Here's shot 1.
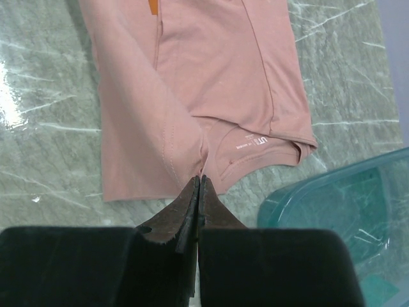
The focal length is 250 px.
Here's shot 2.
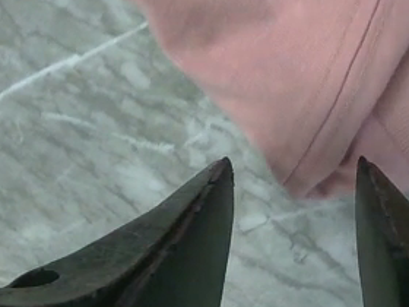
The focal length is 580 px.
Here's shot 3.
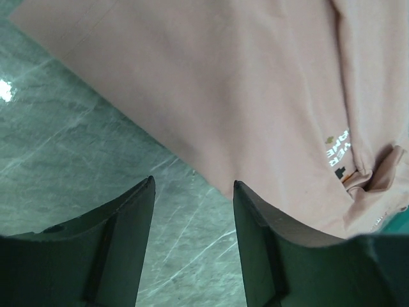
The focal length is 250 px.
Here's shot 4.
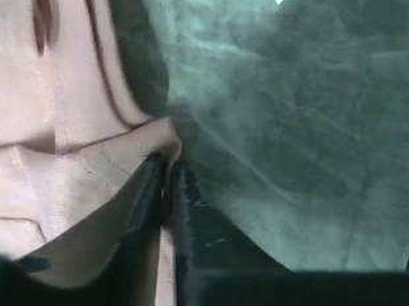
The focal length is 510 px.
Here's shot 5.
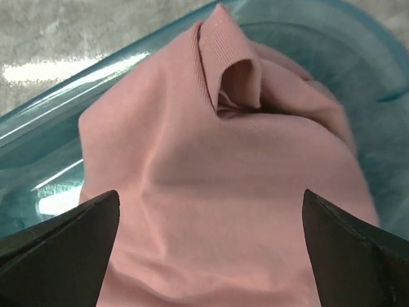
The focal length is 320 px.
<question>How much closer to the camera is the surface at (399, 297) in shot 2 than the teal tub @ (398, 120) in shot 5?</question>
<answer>15.2 cm</answer>
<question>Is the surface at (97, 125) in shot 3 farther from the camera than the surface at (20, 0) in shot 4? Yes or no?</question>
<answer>yes</answer>
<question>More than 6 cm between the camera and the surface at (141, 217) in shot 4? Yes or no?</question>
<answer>yes</answer>
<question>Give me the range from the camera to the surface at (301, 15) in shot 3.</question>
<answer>19.2 cm</answer>
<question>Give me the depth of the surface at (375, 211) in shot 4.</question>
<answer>13.5 cm</answer>
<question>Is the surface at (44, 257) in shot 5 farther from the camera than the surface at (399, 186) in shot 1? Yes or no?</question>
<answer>no</answer>
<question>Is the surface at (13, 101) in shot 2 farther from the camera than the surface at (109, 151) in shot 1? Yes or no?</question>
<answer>no</answer>
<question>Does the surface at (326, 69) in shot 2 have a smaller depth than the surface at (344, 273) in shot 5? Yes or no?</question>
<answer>no</answer>
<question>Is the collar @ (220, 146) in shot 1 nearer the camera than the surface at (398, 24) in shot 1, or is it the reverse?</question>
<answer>the collar @ (220, 146) in shot 1</answer>
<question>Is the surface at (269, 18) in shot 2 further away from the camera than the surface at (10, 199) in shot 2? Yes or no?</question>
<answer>no</answer>
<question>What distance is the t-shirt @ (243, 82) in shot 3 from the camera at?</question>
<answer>19.2 cm</answer>
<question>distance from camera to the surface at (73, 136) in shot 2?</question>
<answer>20.5 cm</answer>
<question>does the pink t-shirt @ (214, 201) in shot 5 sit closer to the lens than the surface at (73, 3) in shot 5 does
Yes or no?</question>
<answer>yes</answer>
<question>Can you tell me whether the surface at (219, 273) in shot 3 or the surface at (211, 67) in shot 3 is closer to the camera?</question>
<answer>the surface at (211, 67) in shot 3</answer>
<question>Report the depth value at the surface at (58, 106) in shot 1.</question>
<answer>27.9 cm</answer>
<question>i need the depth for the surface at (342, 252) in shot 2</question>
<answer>19.0 cm</answer>
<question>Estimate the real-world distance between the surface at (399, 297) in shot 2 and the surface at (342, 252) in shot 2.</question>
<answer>12.1 cm</answer>
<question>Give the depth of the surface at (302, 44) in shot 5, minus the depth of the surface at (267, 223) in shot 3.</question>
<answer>14.0 cm</answer>
